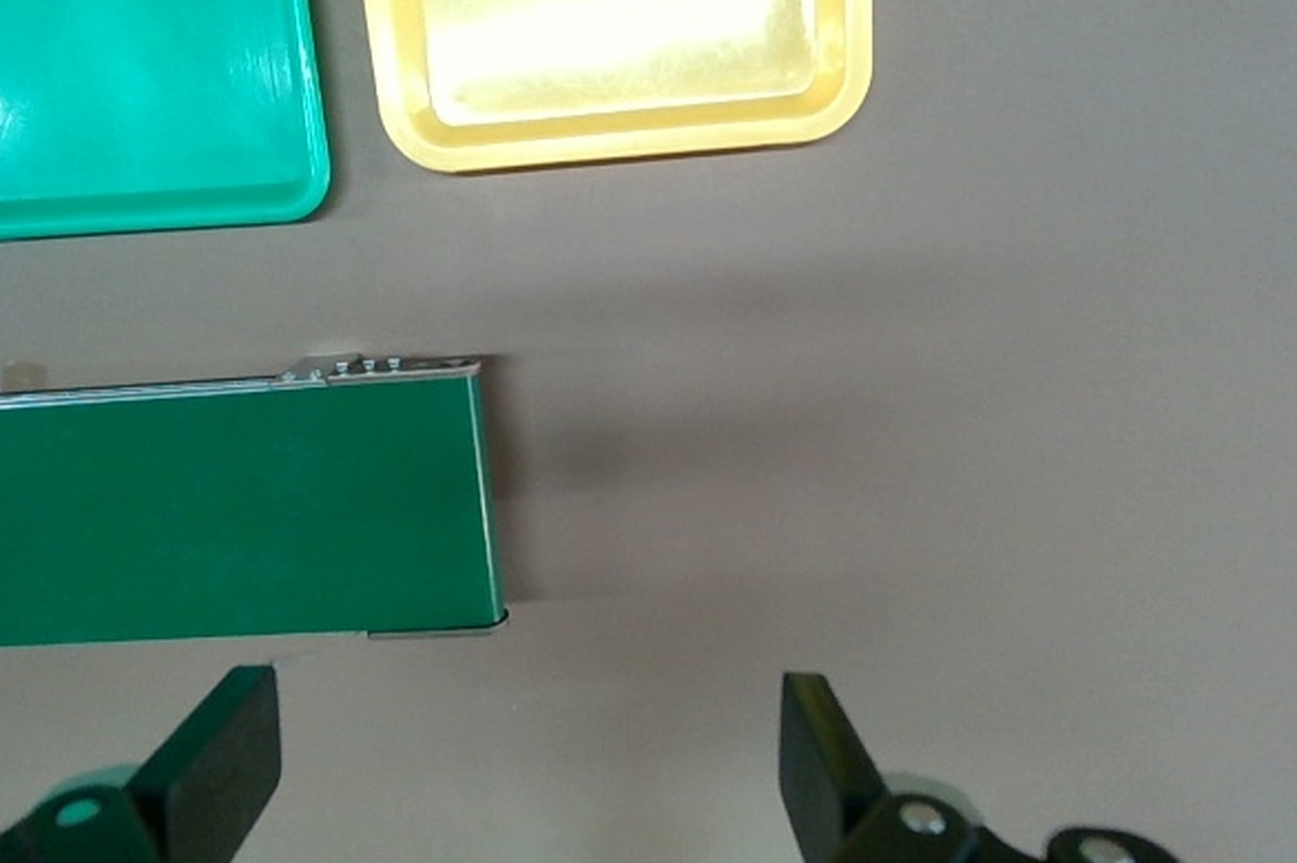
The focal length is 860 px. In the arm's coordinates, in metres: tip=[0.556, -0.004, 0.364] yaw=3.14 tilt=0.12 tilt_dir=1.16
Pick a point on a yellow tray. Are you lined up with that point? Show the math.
Yellow tray: at (580, 3)
Where the gripper would land: (599, 343)
Offset right in the picture ≈ -0.009 m
Offset up in the picture ≈ 0.192 m
Picture right, in the arm's axes = (cos(yaw), sin(yaw)) = (cos(3.14), sin(3.14)) = (-1.000, 0.002)
Picture up, in the arm's axes = (-sin(yaw), cos(yaw)) = (-0.002, -1.000)
Move = offset right × picture right + offset up × picture up = -0.009 × (-1.000, 0.002) + 0.192 × (-0.002, -1.000) = (0.009, -0.192) m
Target = tip + move = (0.556, -0.004) + (0.009, -0.192) = (0.565, -0.196) m
Length of the move = √(0.009² + (-0.192)²) = 0.192 m
Lined up (within 0.02 m)? 0.192 ≥ 0.02, so no
